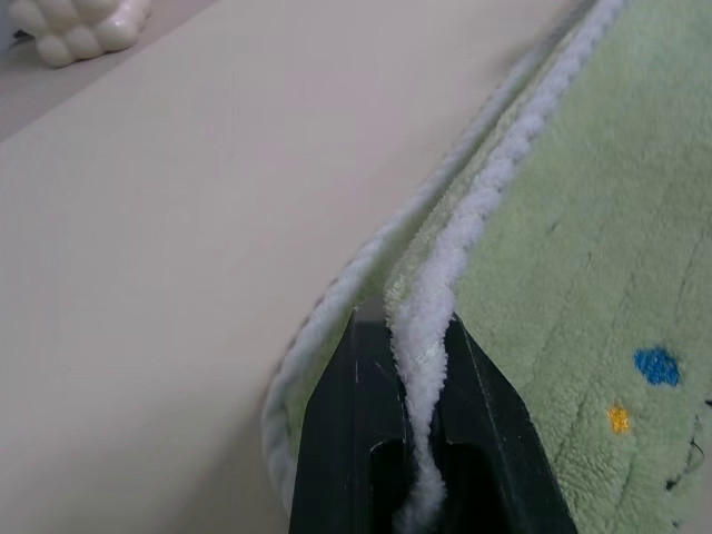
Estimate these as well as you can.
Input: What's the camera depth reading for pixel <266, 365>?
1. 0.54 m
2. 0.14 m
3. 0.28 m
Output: 2.
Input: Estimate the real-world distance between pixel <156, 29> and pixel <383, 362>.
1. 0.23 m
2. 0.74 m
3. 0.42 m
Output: 3.
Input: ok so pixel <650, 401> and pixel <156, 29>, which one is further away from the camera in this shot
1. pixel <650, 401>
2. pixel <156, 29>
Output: 2.
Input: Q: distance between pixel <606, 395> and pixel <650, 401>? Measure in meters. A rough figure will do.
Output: 0.01 m
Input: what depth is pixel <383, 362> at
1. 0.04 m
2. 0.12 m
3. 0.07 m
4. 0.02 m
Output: 3.
